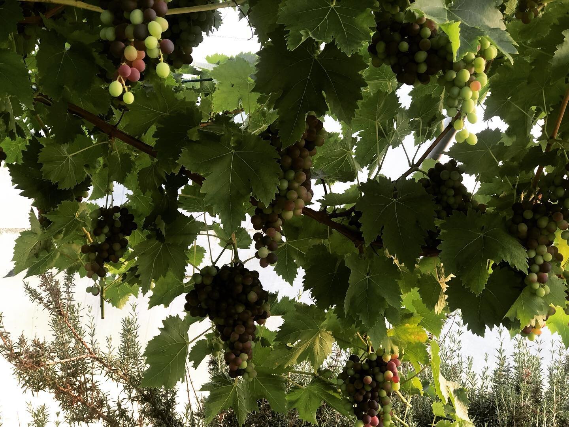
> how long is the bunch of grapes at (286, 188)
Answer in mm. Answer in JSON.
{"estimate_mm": 196}
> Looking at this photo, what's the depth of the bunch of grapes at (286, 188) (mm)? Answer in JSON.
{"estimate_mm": 829}
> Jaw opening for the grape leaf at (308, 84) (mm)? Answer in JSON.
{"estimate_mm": 118}
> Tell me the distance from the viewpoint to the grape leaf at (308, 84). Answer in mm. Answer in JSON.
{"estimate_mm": 758}
